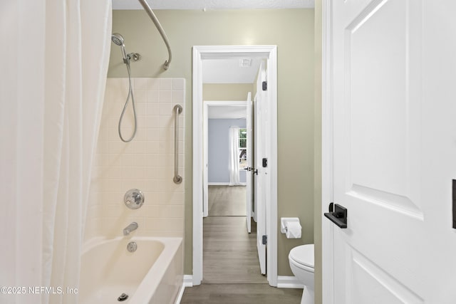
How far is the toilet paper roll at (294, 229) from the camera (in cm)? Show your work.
Opposite edges: (293, 221), (293, 238)
True size ≈ 14.9 cm
Size in the image = 238 - 221 = 17 px
Focal length ≈ 220 px
Distance = focal length × true size / size in the image = 220 × 14.9 / 17 = 192.8 cm
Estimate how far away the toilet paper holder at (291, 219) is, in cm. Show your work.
Opposite edges: (280, 222), (299, 222)
True size ≈ 17.2 cm
Size in the image = 299 - 280 = 19 px
Distance = focal length × true size / size in the image = 220 × 17.2 / 19 = 199.2 cm
